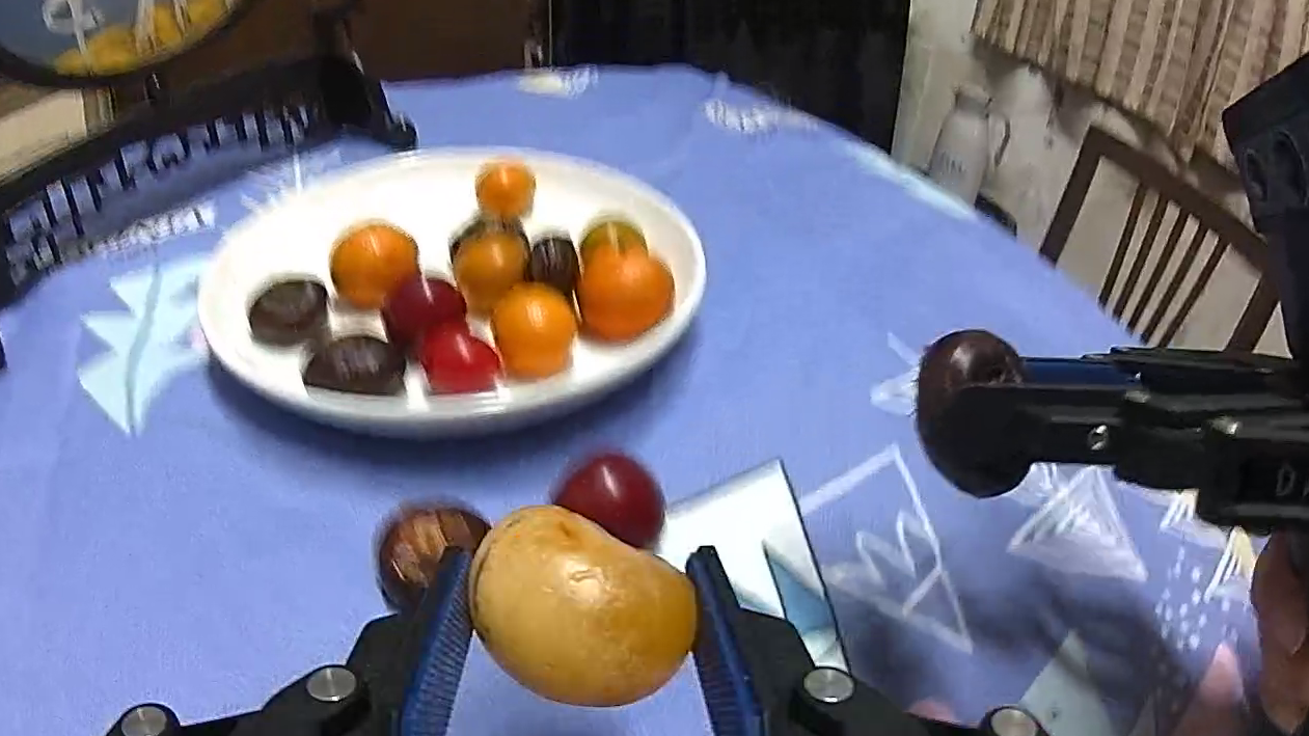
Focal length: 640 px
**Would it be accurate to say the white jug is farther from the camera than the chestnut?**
Yes.

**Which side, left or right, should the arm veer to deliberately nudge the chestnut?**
Right.

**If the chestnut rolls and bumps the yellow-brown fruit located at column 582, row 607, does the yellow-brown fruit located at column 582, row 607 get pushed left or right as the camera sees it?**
Left.

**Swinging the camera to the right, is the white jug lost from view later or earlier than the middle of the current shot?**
Later.

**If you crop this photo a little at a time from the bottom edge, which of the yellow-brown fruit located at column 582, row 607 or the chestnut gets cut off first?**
The yellow-brown fruit.

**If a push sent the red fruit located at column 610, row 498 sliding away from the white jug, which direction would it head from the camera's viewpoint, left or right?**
Left.

